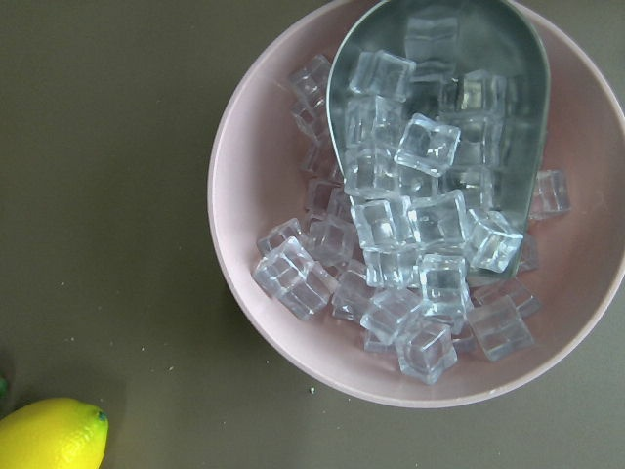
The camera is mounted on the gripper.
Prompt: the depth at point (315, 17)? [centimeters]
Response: 21.7 cm

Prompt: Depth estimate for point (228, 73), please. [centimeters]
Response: 32.0 cm

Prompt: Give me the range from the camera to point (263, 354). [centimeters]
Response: 31.3 cm

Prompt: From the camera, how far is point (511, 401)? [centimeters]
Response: 30.2 cm

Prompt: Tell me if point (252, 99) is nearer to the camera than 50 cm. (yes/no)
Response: yes

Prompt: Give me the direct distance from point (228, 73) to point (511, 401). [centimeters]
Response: 29.8 cm

